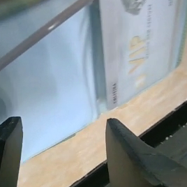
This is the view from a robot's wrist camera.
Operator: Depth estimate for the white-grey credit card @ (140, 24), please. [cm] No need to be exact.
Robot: around 19 cm
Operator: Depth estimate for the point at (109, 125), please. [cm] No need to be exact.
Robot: around 14 cm
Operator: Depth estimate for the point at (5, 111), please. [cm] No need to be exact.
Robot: around 16 cm
